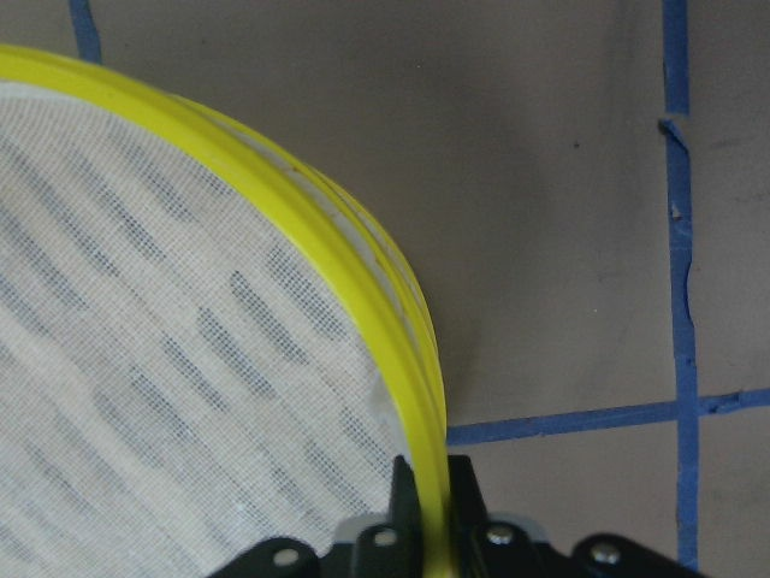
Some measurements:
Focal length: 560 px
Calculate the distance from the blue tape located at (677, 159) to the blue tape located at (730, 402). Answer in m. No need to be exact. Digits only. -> 0.12
